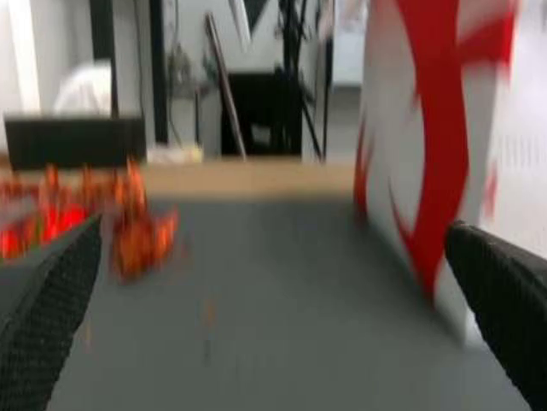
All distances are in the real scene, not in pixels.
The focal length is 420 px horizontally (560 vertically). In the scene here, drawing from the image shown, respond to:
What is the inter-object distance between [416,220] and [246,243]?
0.557 feet

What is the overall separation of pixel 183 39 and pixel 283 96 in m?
0.90

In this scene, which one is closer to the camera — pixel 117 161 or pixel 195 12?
pixel 117 161

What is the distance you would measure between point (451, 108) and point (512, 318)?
0.22m

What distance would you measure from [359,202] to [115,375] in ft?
1.15

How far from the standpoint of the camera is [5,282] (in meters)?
0.08

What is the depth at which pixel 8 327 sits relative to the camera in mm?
74

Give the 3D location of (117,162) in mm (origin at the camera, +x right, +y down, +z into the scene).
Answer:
(-283, -57, 729)

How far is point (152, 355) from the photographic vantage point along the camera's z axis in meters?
0.27

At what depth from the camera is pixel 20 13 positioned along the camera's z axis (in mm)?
766

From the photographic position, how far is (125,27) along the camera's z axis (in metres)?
1.10

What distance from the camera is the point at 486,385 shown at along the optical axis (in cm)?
24.8

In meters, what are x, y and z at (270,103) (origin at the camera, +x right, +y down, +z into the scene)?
(-0.021, -0.495, 2.727)

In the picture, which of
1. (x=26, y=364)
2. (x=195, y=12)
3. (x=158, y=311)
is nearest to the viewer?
(x=26, y=364)

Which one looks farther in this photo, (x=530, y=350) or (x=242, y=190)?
(x=242, y=190)

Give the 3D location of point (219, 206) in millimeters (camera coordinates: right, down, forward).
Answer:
(-73, 2, 554)

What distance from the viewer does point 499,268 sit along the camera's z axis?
0.10m

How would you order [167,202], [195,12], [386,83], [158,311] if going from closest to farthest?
[158,311]
[386,83]
[167,202]
[195,12]

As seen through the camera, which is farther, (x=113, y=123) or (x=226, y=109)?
(x=226, y=109)

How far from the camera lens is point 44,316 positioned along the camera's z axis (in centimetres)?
8.6

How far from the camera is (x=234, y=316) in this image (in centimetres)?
30.9

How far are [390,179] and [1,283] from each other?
371mm

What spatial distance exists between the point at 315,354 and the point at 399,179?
17.1 cm
